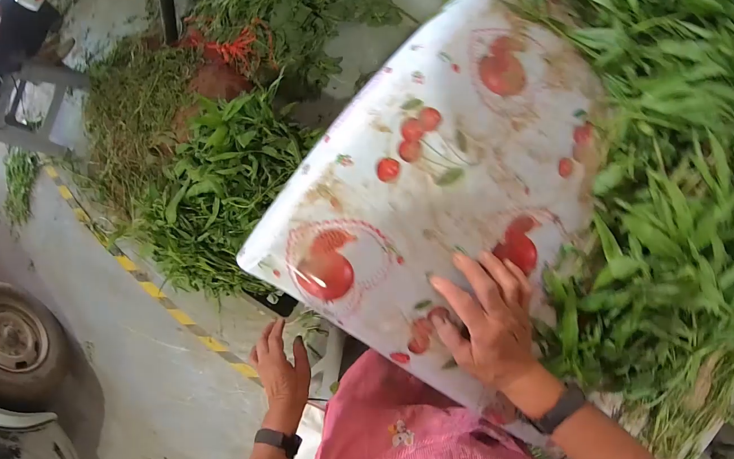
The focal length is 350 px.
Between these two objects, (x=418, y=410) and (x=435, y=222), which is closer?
(x=435, y=222)

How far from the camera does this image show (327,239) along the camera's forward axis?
354 millimetres

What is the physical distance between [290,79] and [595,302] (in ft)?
3.265

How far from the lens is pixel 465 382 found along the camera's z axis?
15.10 inches

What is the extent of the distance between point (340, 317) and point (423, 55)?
11.80 inches

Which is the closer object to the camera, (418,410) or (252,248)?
(252,248)

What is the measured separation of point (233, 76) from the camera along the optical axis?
927 millimetres

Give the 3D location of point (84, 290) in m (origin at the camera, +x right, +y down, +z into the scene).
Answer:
(-1.181, 0.231, 1.076)

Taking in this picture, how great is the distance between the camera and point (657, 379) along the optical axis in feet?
1.123

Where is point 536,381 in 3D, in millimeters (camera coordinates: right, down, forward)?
(192, 170, 332)

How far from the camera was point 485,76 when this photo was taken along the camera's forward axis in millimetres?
337

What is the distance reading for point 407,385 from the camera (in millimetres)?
591

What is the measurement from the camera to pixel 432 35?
0.340m

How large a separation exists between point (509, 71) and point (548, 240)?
0.199 meters

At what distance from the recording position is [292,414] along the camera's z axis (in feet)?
1.378

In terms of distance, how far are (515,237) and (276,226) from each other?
0.859 ft

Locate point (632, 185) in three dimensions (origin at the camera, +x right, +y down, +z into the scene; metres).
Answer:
(0.324, -0.060, 0.331)

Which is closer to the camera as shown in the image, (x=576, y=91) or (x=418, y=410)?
(x=576, y=91)

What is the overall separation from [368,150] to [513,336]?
244mm

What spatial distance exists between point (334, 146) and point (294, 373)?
316 millimetres

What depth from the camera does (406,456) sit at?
41.0 centimetres
